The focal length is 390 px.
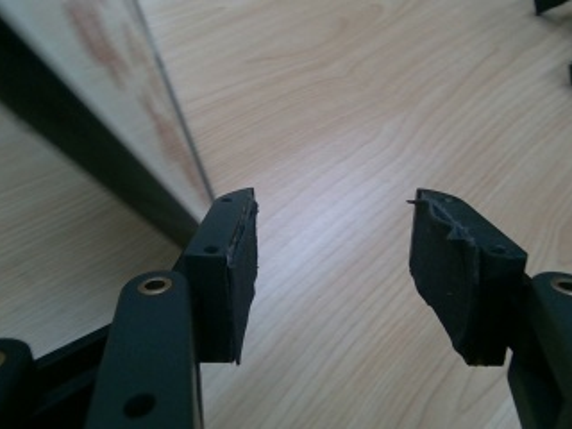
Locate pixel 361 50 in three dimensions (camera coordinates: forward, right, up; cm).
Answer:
(28.7, 5.7, 12.2)

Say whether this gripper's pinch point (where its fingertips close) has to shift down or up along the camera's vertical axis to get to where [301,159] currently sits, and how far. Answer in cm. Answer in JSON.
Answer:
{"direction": "up", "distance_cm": 3.4}

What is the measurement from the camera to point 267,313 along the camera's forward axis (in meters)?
0.179

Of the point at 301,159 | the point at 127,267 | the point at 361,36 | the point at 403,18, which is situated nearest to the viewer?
the point at 127,267

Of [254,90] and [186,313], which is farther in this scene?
[254,90]

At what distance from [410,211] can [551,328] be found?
16.2 centimetres

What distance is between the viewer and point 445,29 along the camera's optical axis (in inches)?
12.59

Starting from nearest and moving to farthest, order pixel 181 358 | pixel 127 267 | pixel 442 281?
1. pixel 181 358
2. pixel 442 281
3. pixel 127 267

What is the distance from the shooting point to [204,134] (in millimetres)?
227

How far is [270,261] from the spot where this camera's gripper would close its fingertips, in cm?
8.6

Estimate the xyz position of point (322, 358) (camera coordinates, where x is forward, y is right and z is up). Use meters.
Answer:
(0.172, 0.016, -0.064)

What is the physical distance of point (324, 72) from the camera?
0.269 m

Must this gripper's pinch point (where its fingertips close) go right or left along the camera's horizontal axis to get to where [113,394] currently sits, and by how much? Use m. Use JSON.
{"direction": "left", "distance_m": 0.035}

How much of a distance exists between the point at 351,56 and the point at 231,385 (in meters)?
0.233

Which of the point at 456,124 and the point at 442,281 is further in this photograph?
the point at 456,124

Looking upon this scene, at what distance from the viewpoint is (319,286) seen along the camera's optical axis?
0.188 m

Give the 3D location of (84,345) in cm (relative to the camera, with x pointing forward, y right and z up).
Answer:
(6.7, -3.5, -2.3)

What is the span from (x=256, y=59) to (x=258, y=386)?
20.6 centimetres

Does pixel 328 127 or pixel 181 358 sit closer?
pixel 181 358

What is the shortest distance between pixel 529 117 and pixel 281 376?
0.254 metres

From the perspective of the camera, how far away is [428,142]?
248mm

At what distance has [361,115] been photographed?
25.2cm

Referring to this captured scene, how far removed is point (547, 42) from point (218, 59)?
29.0 cm

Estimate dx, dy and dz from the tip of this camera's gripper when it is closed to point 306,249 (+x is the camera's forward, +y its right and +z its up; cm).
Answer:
(8.6, -0.2, -1.6)

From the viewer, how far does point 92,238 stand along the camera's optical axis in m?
0.186

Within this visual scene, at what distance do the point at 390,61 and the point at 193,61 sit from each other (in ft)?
0.465

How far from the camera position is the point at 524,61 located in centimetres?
31.2
